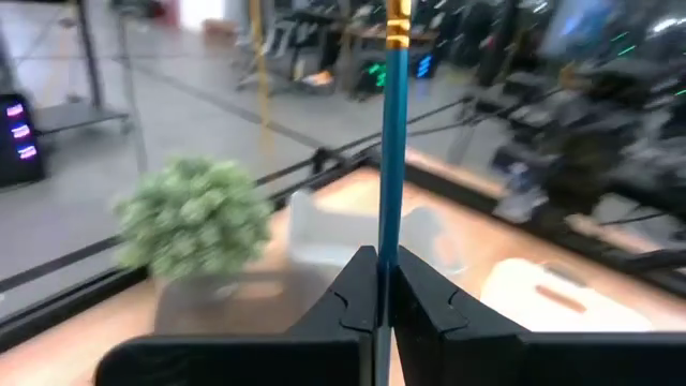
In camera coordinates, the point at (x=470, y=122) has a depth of 1.100m.
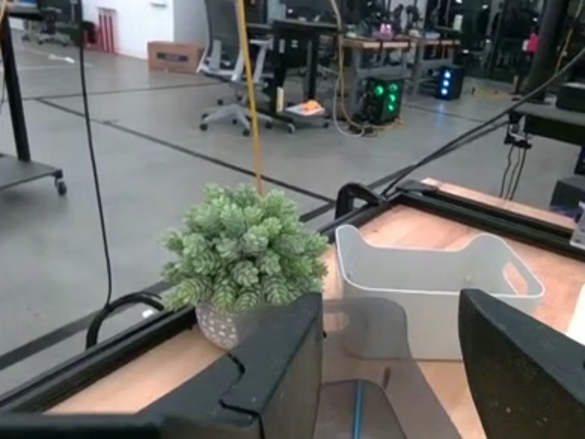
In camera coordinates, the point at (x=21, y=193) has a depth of 2.817m.
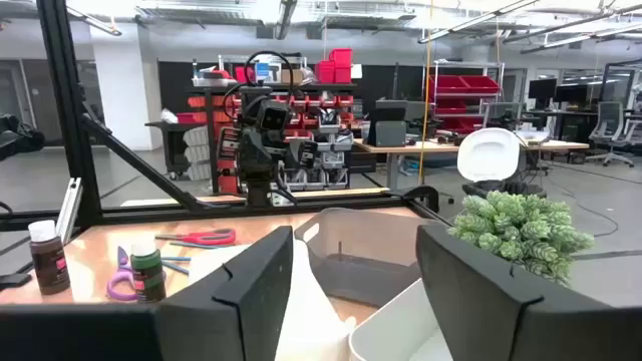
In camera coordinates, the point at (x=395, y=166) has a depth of 2.675m.
